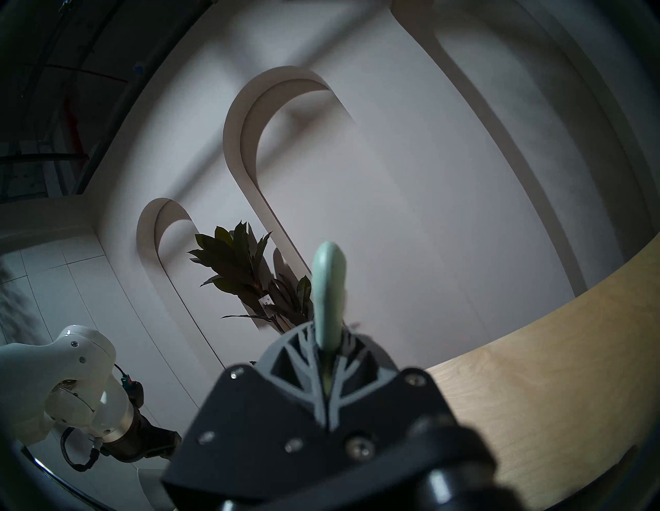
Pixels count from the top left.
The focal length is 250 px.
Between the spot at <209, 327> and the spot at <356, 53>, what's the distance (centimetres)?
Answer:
232 cm
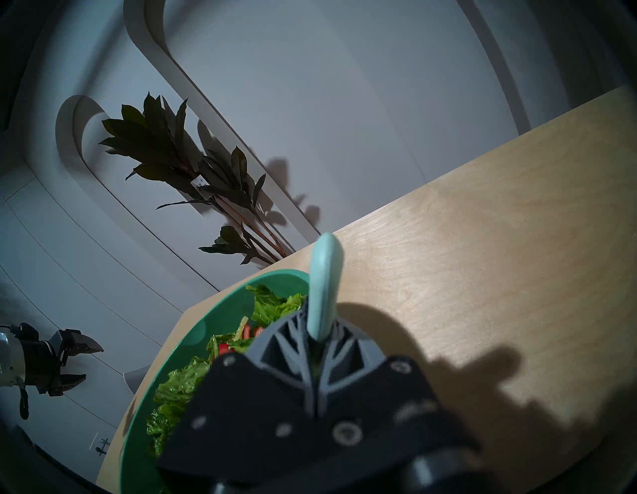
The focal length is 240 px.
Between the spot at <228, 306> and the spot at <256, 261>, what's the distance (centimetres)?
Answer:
156 cm
